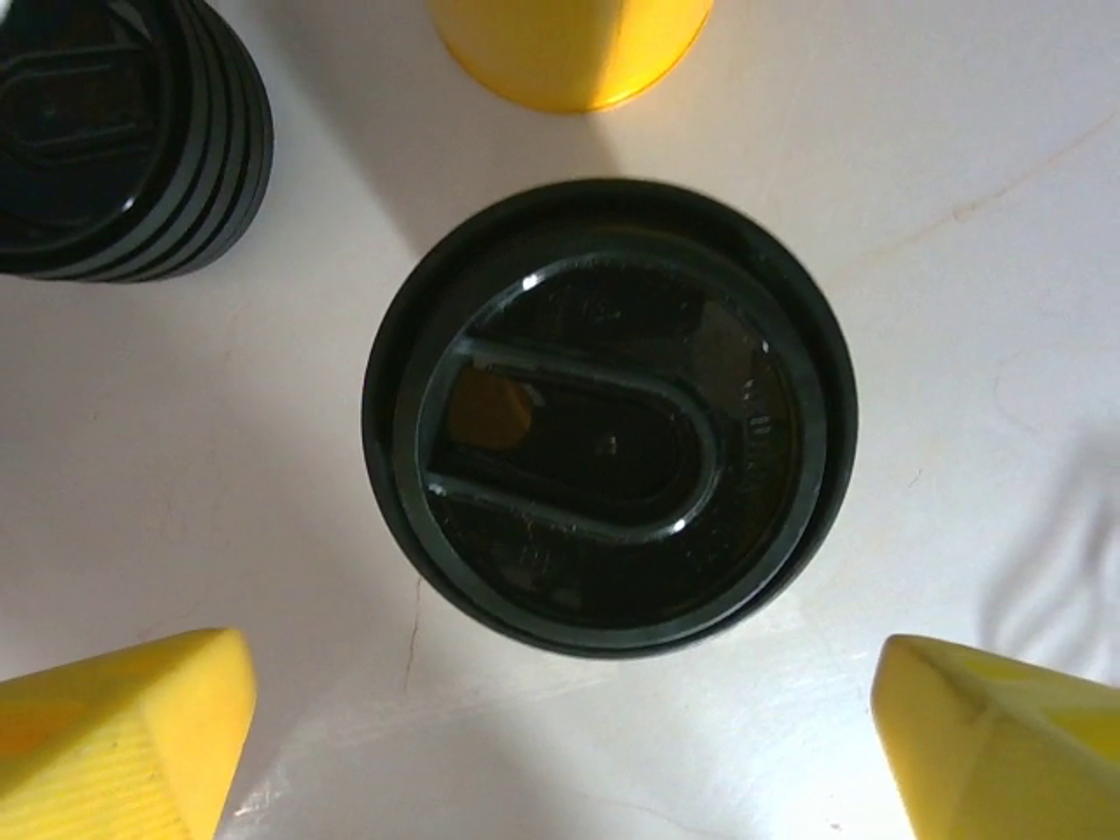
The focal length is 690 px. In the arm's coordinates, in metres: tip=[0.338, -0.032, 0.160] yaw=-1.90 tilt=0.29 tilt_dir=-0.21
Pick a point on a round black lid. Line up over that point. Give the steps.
Round black lid: at (611, 462)
Going straight down, the gripper lands at: (571, 590)
Gap right in the image ≈ 0.006 m
Gap up in the image ≈ 0.022 m
Image right, in the arm's axes = (cos(yaw), sin(yaw)) = (cos(-1.90), sin(-1.90)) = (-0.323, -0.946)
Image up, in the arm's axes = (-sin(yaw), cos(yaw)) = (0.946, -0.323)
Move = gap right * image right + gap up * image up = 0.006 * (-0.323, -0.946) + 0.022 * (0.946, -0.323) = (0.019, -0.013) m
Target = tip + move = (0.338, -0.032) + (0.019, -0.013) = (0.357, -0.045) m
Length of the move = sqrt(0.019^2 + (-0.013)^2) = 0.023 m
Already lined up (within 0.02 m)? 0.023 >= 0.02, so no
